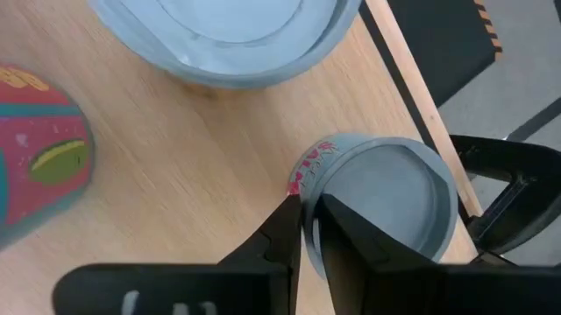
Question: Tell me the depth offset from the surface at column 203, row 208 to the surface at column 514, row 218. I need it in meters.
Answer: Roughly 0.050 metres.

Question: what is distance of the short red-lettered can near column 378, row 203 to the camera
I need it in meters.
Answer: Roughly 0.119 metres.

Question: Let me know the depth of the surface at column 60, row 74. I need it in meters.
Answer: Roughly 0.106 metres.

